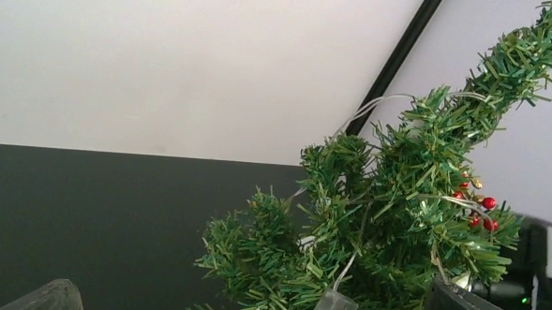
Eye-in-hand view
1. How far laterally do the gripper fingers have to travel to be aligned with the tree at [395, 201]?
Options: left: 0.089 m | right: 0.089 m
right: 0.089 m
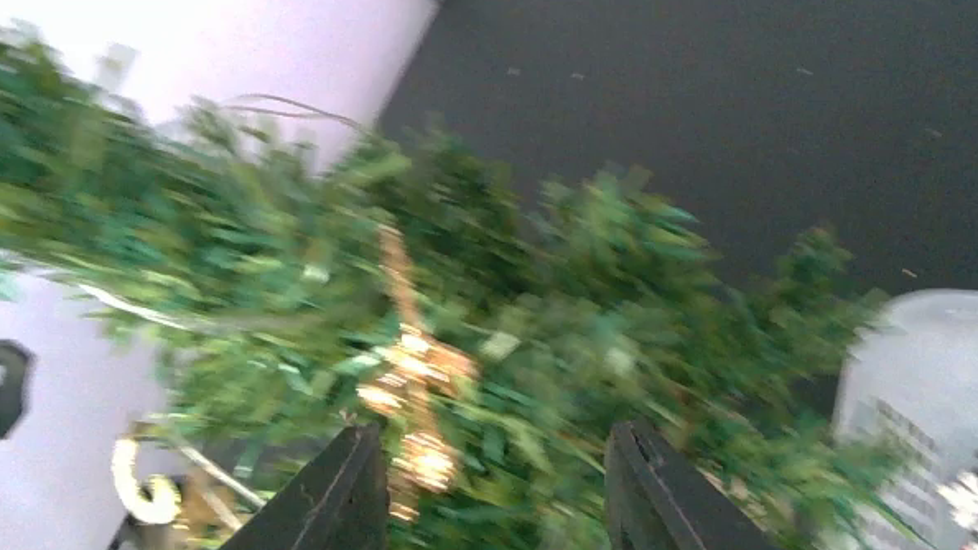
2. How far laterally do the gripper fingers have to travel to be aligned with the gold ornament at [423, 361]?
left: 0.014 m
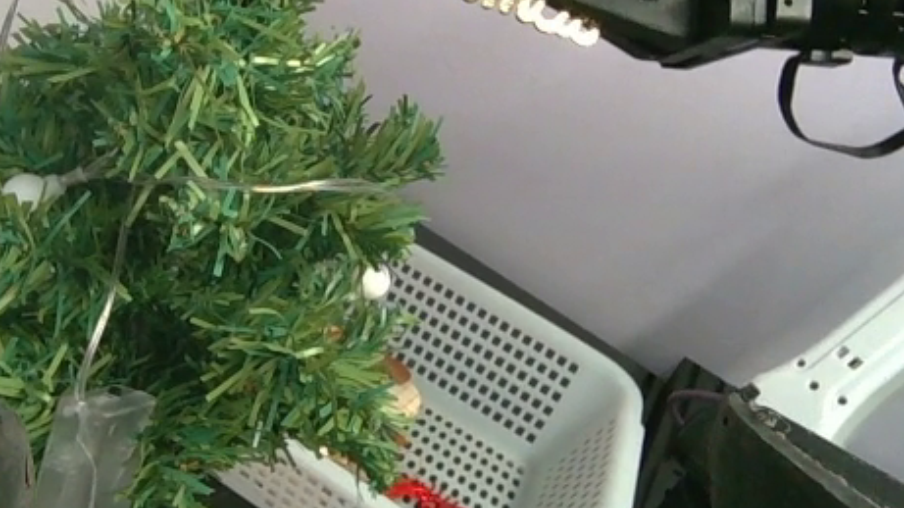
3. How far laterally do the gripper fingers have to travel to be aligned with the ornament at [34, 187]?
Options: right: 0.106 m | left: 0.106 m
left: 0.106 m
